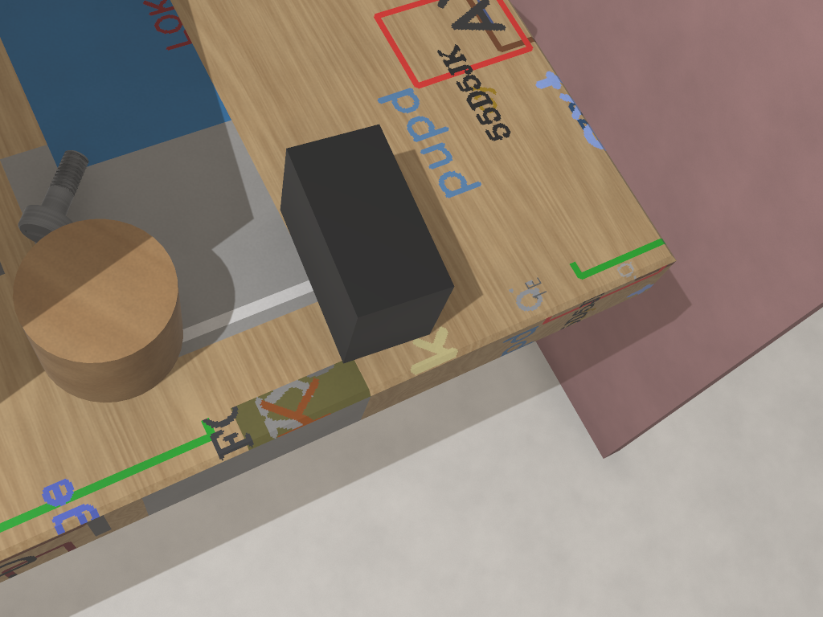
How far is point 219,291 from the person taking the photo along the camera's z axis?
0.997 ft

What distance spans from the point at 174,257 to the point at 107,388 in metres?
0.05

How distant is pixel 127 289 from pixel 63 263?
1.9 centimetres

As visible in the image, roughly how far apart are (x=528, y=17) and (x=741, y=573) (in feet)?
1.92

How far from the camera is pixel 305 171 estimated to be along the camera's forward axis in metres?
0.28

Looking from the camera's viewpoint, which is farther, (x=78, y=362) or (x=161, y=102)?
(x=161, y=102)

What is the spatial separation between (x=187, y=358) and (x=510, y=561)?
0.70 m

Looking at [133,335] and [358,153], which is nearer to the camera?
[133,335]

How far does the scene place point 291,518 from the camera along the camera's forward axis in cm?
91.7

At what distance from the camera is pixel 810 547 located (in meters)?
1.00

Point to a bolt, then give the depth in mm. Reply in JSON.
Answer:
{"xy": [55, 198], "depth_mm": 294}

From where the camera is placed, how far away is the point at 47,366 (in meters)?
0.27

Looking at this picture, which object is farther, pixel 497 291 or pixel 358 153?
pixel 497 291

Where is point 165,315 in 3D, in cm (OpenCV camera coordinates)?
(-6.7, 0.2, 26.2)

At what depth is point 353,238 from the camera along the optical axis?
0.28 meters

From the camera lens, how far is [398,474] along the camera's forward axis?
95.2 cm

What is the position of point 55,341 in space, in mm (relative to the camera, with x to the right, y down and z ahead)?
(-93, 9, 254)

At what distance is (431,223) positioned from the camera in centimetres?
32.7
